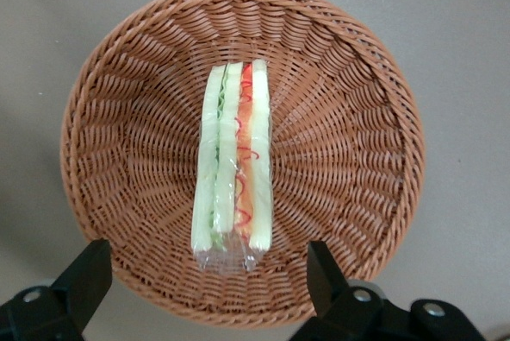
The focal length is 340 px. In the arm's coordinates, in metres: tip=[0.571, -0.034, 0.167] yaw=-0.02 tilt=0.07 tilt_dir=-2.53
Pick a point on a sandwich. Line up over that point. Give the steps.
Sandwich: pixel (232, 160)
Going straight down, the gripper lands at: (221, 206)
Gap right in the picture ~ 0.006 m
Gap up in the picture ~ 0.024 m
Picture right, in the arm's axes = (cos(yaw), sin(yaw)) = (cos(-0.02), sin(-0.02)) = (1.000, -0.020)
Picture up, in the arm's axes = (-sin(yaw), cos(yaw)) = (0.020, 1.000)
Move = gap right * picture right + gap up * picture up = 0.006 * (1.000, -0.020) + 0.024 * (0.020, 1.000) = (0.006, 0.024) m
New position = tip + move = (0.571, -0.034) + (0.006, 0.024) = (0.577, -0.010) m
Distance to move = sqrt(0.006**2 + 0.024**2) = 0.025 m
Lined up before the move (within 0.02 m)? 0.025 >= 0.02, so no
